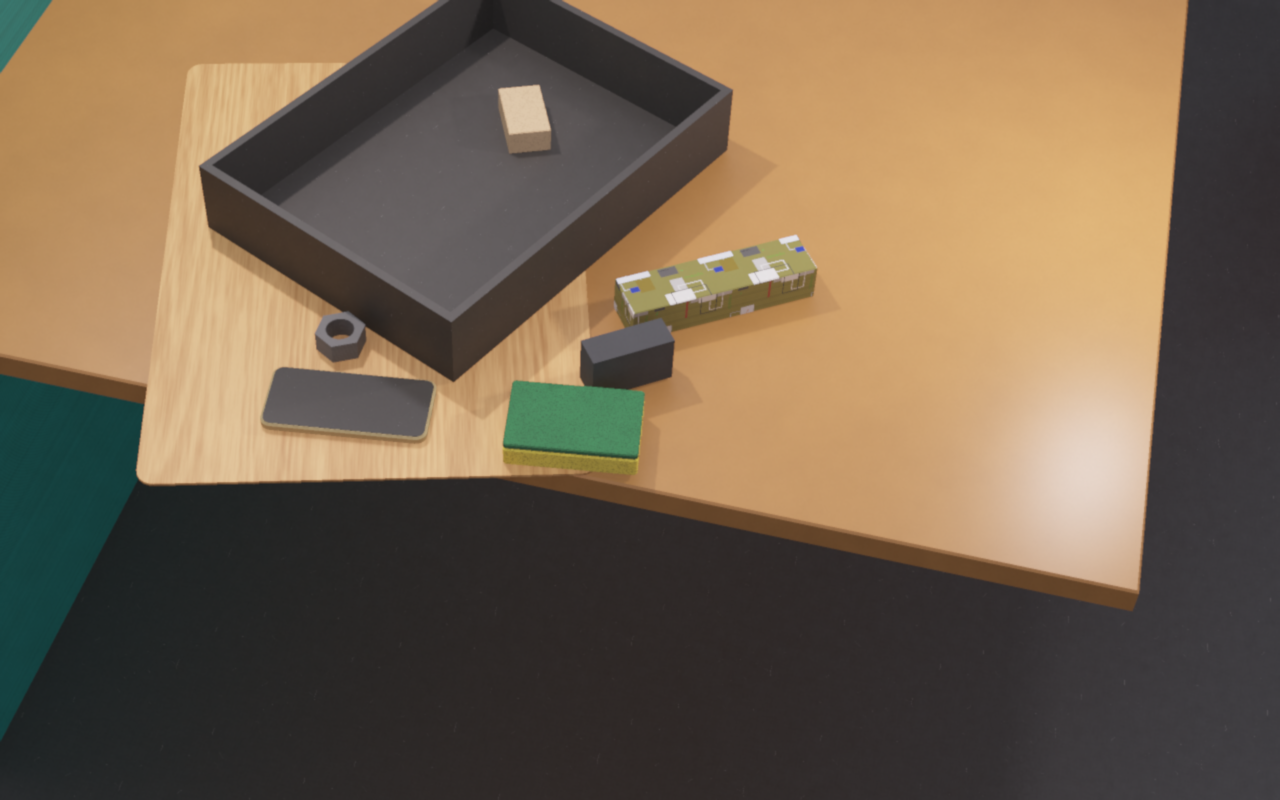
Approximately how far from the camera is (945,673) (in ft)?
8.025

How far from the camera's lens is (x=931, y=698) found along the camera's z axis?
2421 millimetres

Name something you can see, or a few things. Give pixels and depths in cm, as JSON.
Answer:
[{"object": "phone", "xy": [349, 405], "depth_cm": 171.1}, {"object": "block", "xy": [628, 356], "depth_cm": 171.5}]

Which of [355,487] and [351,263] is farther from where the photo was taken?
[355,487]

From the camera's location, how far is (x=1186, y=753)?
2.385 meters

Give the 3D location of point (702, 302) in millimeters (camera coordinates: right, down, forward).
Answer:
(55, -86, 1785)

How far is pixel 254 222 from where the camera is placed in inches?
70.87

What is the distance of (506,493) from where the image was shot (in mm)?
2603

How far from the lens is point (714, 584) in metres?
2.520

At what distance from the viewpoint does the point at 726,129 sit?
1939mm

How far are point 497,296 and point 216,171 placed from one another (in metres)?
0.288

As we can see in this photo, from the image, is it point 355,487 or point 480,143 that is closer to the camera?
point 480,143

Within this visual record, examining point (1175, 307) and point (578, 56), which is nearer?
point (578, 56)

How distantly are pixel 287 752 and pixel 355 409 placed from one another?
0.759 meters

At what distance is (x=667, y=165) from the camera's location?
1873 mm

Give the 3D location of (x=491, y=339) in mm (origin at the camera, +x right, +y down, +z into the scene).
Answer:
(-129, -53, 1761)

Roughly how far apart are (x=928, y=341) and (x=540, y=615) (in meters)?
0.834

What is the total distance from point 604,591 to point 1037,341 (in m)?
0.852
